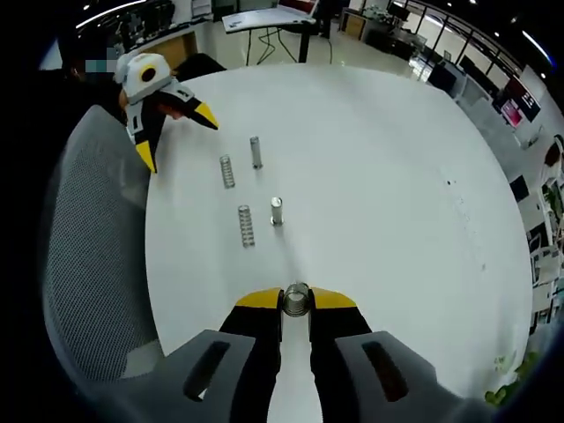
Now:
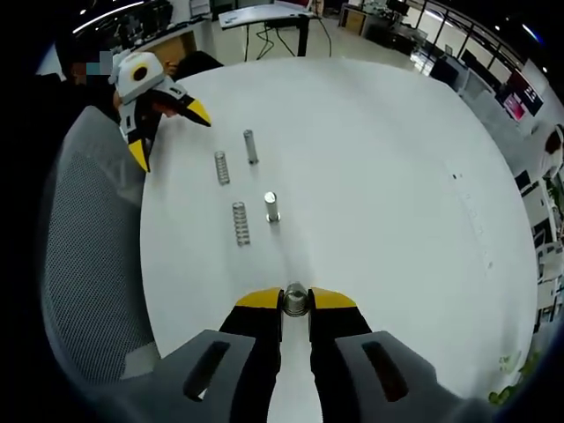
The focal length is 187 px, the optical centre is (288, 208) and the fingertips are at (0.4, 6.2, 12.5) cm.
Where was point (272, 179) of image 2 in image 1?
[276, 183]
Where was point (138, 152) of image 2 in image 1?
[146, 153]
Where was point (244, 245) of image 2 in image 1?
[249, 246]
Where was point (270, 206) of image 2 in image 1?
[275, 210]
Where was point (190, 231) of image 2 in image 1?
[196, 232]
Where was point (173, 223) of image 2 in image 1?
[178, 224]
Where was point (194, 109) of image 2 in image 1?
[201, 112]
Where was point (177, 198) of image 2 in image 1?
[183, 200]
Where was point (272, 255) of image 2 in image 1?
[276, 256]
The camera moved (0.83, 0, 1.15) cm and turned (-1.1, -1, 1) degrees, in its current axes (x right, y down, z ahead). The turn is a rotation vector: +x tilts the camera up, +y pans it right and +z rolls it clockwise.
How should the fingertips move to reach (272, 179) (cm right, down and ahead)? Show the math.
Match in image 1: (276, 183)
Lens distortion: small
With the camera's turn undone = (276, 183) rotated by (1.1, 1, -1) degrees = (279, 180)
Parallax in x = 279 - 272 = 7 px, too small to triangulate
Depth ~ 25.2 cm
Right of the camera = (x - centre x) * depth / focal length = (272 - 288) * 25.2 / 187 = -2.2 cm
Down from the camera = (y - centre y) * depth / focal length = (179 - 208) * 25.2 / 187 = -3.9 cm
Offset = (right, down, depth) - fingertips = (-2.2, -3.9, 25.2) - (0.4, 6.2, 12.5) = (-2.6, -10.1, 12.7) cm
Would the fingertips close on that exact spot? no
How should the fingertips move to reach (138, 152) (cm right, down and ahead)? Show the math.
Match in image 1: (146, 153)
Lens distortion: too large to triangulate
Depth ~ 17.5 cm
Right of the camera ~ -19.2 cm
Down from the camera ~ -7.2 cm
Offset = (right, down, depth) - fingertips = (-19.2, -7.2, 17.5) - (0.4, 6.2, 12.5) = (-19.6, -13.4, 5.0) cm
Would the fingertips close on that exact spot? no
